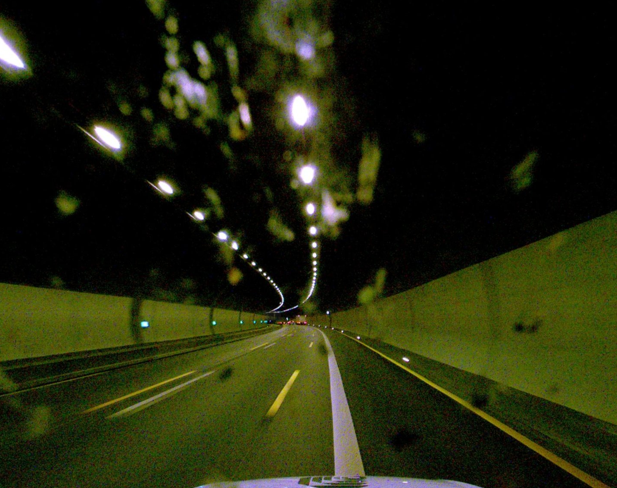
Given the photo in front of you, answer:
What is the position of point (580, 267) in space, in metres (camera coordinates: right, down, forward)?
(4.49, 0.38, 6.73)

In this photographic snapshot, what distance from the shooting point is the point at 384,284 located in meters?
25.6

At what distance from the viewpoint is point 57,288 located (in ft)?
64.7

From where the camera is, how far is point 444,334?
14.6 meters

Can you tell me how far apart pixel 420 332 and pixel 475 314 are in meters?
7.01

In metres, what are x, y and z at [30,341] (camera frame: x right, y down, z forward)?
(-11.65, 4.07, 17.68)

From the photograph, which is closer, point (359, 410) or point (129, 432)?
point (129, 432)

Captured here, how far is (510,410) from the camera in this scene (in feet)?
20.8

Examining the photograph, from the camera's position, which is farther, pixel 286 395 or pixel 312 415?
pixel 286 395

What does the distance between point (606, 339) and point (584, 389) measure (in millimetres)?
888

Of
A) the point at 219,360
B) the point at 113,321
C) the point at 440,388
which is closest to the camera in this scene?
the point at 440,388

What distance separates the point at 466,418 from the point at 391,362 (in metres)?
9.06

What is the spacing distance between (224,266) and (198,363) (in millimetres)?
24246

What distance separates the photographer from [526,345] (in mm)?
8520

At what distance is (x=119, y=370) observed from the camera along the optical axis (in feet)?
43.7

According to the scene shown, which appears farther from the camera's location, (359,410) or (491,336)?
(491,336)

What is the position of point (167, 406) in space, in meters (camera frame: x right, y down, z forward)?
(-2.57, 2.93, 7.39)

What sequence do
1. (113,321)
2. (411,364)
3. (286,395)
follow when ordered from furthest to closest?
(113,321), (411,364), (286,395)

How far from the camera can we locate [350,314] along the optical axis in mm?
57706

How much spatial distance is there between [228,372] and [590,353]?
31.1 feet

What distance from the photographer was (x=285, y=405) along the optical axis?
7.30m

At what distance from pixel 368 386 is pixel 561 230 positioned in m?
5.09

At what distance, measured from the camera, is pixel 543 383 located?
7.44 metres
